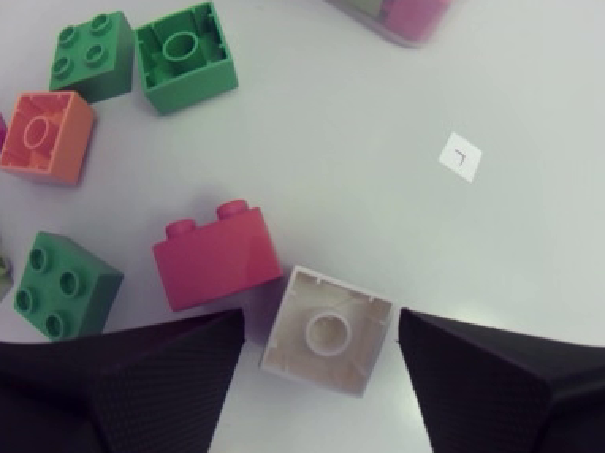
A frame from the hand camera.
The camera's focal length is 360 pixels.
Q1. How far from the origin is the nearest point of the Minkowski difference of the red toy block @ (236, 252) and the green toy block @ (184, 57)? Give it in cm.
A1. 4.4 cm

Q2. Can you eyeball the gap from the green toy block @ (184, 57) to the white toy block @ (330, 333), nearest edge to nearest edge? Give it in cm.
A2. 6.6 cm

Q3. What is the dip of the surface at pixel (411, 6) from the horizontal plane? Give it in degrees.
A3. 87 deg

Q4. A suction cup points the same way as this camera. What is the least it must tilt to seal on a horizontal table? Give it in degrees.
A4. 8 deg

